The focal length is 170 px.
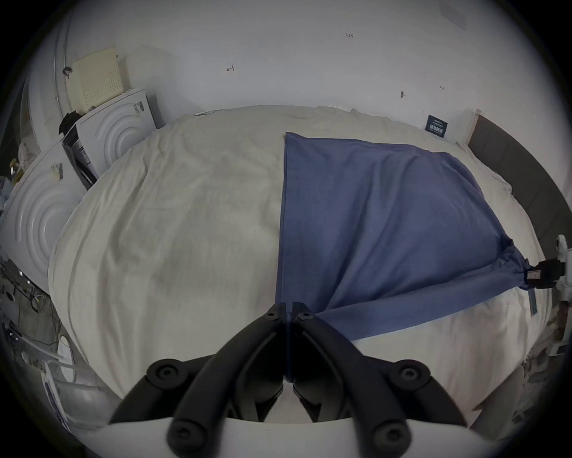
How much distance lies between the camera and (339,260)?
188mm

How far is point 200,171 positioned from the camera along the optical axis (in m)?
0.310

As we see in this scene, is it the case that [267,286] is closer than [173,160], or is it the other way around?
[267,286]

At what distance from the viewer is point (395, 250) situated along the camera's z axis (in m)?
0.188

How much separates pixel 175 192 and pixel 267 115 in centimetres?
50.8

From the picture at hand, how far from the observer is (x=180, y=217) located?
235 millimetres

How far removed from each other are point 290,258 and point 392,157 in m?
0.325

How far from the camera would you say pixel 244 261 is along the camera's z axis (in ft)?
0.637

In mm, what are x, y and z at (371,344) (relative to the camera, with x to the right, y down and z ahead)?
(89, 121, 136)

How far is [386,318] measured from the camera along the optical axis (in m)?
0.121

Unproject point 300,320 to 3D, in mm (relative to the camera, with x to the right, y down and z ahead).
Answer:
(7, 48, 81)

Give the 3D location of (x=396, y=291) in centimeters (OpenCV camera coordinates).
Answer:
(12.4, 7.0, 15.7)

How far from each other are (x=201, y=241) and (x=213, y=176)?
0.144 metres

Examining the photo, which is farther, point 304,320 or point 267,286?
point 267,286

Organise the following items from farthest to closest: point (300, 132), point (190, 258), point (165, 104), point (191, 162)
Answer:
point (165, 104)
point (300, 132)
point (191, 162)
point (190, 258)

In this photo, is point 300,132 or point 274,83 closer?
point 300,132

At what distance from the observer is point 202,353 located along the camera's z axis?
0.130m

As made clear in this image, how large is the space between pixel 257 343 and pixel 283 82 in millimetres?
1065

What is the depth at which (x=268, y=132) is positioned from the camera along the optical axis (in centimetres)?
43.5

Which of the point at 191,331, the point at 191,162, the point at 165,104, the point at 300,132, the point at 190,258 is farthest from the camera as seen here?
the point at 165,104

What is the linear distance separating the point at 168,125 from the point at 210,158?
0.751m

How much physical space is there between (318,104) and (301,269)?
3.141ft

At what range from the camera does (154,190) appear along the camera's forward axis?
11.38 inches
